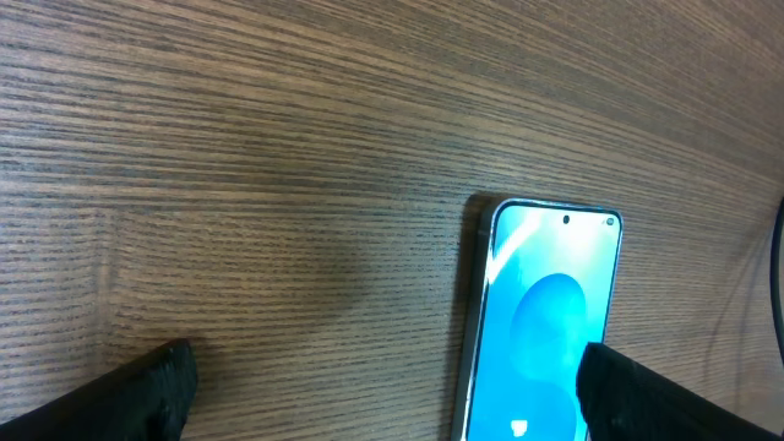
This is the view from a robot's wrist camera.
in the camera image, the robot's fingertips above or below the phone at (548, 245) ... Below.
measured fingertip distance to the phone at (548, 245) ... 0.08 m.
